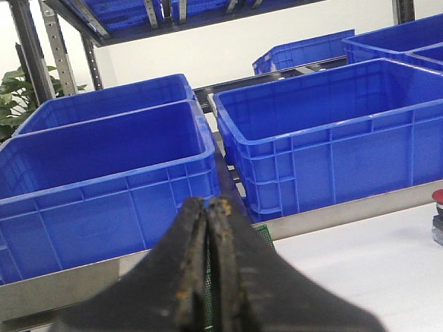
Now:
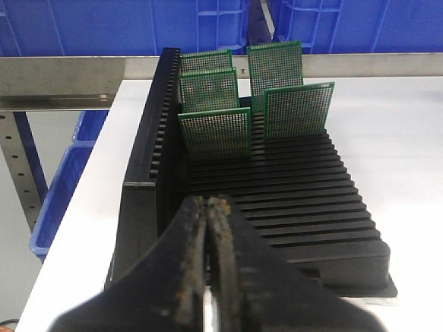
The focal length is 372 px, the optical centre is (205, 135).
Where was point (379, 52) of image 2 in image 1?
[341, 202]
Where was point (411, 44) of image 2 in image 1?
[366, 189]
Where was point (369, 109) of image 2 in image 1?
[348, 262]
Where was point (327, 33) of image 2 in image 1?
[291, 196]
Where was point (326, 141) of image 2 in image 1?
hidden
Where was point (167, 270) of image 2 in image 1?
on the gripper
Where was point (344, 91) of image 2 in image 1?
[322, 246]
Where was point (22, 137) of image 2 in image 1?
out of view
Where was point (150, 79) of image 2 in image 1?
hidden
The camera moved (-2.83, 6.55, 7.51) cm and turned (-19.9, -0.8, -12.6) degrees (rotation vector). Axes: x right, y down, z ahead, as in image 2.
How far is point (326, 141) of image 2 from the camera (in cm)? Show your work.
In image 1: hidden, so can't triangulate
Depth by eye ≈ 37.5 cm
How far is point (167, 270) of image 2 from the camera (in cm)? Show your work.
In image 1: it moves with the camera, so can't triangulate
Depth by eye ≈ 7.0 cm
